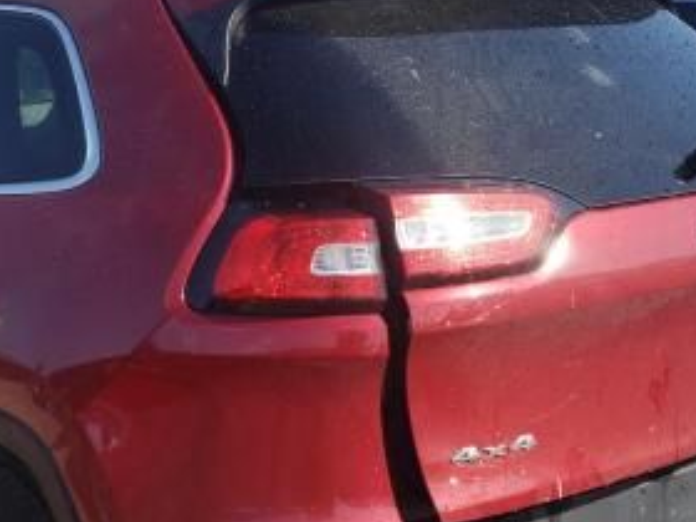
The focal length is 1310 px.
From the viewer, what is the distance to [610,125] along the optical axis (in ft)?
8.12

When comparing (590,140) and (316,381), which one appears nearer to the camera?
(316,381)

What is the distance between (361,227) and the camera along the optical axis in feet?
6.73

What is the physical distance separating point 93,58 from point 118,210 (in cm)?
38

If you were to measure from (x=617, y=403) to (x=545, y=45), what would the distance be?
0.69 metres

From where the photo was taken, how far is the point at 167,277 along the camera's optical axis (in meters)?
2.13

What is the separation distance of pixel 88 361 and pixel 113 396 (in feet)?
0.29

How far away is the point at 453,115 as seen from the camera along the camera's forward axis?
2253 millimetres

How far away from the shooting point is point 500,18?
2533mm

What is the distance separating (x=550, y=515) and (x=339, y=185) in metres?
0.68

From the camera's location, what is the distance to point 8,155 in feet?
8.66

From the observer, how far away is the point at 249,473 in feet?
6.75

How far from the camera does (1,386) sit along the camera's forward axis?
2.42m

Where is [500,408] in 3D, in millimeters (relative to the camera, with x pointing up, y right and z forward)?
(-242, 248, 2159)

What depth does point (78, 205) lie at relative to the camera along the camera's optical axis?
237cm

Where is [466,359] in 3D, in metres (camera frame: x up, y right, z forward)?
(-0.16, 0.19, 2.10)

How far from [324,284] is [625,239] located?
0.57 meters

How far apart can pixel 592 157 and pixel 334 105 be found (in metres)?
0.48

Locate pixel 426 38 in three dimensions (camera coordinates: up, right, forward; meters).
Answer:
(0.39, 0.14, 2.39)
